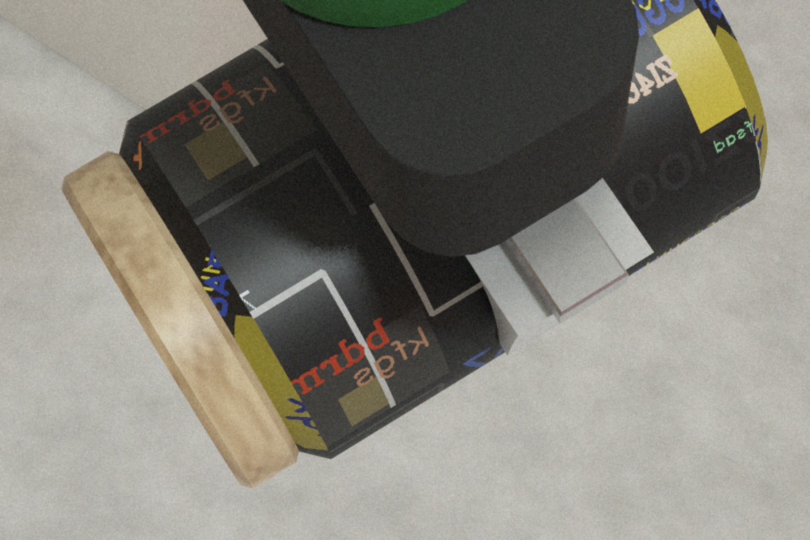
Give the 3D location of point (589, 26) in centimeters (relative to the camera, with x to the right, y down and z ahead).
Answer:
(2.8, -3.7, 30.9)

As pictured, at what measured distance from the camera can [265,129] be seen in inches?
16.31

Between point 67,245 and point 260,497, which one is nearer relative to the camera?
point 260,497

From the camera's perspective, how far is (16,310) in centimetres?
178.4

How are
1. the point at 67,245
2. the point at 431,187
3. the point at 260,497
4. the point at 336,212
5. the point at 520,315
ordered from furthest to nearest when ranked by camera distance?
the point at 67,245
the point at 260,497
the point at 336,212
the point at 520,315
the point at 431,187

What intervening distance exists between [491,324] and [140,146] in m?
0.083

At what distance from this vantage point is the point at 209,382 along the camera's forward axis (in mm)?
410

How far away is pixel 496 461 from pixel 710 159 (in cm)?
138.1

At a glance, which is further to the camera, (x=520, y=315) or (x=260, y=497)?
(x=260, y=497)

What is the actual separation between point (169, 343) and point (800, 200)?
1.756 m

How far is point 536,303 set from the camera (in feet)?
1.139

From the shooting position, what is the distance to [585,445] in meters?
1.829

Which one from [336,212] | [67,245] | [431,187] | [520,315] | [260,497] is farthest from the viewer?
[67,245]

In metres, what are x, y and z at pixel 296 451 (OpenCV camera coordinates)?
(-0.024, 0.040, 0.438)

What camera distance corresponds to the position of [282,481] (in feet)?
5.680

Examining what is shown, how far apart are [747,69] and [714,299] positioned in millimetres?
1573

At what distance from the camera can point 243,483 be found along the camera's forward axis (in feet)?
1.435

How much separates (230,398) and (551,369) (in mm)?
1476

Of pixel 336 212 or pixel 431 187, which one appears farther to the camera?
pixel 336 212

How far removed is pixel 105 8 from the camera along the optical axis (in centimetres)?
191.2

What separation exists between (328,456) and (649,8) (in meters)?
0.119

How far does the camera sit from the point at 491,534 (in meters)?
1.745

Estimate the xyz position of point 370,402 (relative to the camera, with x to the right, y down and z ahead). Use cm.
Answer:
(-0.7, 2.8, 42.6)
